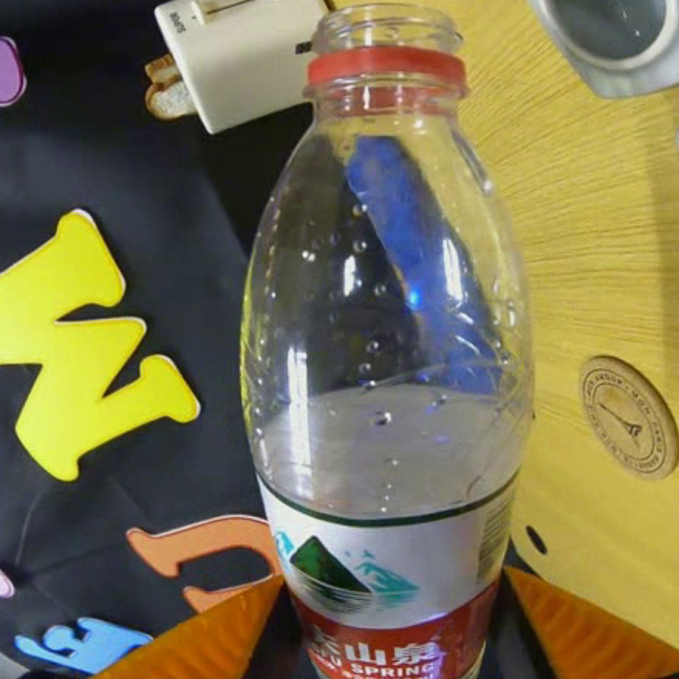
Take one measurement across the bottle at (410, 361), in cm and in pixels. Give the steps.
Actual size ≈ 5.8 cm
Edges: (242, 361), (531, 361)
Apparent size = 531 − 242 = 289 px
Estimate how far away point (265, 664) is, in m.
0.094
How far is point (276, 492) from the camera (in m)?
0.099
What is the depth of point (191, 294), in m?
0.590
